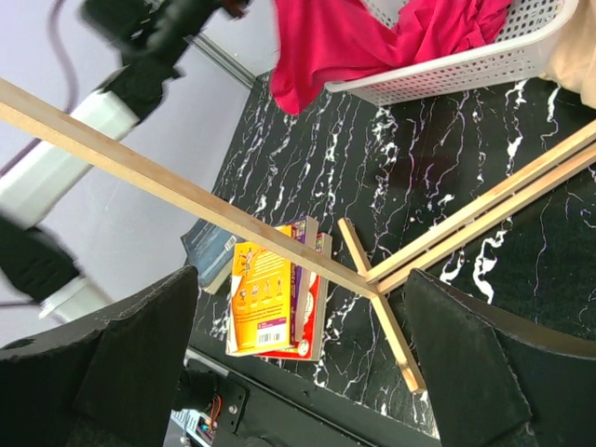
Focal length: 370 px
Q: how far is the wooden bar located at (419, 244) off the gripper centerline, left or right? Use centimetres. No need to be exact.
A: 15 centimetres to the right.
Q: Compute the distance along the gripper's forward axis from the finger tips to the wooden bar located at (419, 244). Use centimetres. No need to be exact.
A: 19 centimetres.
